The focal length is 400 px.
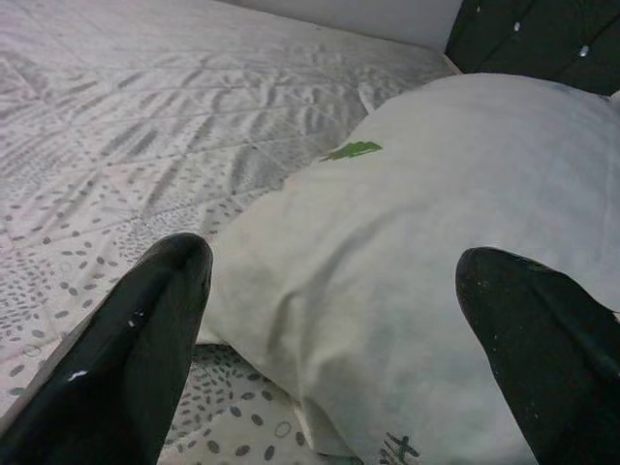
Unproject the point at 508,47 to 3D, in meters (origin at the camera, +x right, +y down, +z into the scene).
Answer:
(0.431, -0.414, 0.878)

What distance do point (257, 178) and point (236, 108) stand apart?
20.0 centimetres

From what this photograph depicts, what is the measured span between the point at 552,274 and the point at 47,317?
30.8cm

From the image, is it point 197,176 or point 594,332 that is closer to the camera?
point 594,332

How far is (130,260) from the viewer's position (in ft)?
1.077

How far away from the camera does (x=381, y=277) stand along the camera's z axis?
0.670 feet

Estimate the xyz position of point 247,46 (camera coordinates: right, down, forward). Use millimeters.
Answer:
(-153, -422, 891)

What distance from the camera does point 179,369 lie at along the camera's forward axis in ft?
0.264

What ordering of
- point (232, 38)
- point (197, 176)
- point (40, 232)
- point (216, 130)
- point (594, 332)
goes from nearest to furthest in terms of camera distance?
point (594, 332), point (40, 232), point (197, 176), point (216, 130), point (232, 38)

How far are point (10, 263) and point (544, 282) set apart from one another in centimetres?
35.9

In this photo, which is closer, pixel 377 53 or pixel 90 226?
pixel 90 226

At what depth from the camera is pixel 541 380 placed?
7.1 centimetres

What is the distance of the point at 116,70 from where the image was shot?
63.4 cm

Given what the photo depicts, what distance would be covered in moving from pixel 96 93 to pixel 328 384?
0.548 metres

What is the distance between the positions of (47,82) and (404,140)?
1.751ft

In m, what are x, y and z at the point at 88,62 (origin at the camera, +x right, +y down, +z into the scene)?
(-0.367, -0.276, 0.635)

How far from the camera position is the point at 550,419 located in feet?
0.226

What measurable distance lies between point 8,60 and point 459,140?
2.178ft

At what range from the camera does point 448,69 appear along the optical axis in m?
1.112

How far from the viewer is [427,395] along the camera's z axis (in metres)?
0.186

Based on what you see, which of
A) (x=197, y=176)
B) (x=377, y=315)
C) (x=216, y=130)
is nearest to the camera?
(x=377, y=315)

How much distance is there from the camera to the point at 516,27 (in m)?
0.858

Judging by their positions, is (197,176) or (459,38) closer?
(197,176)
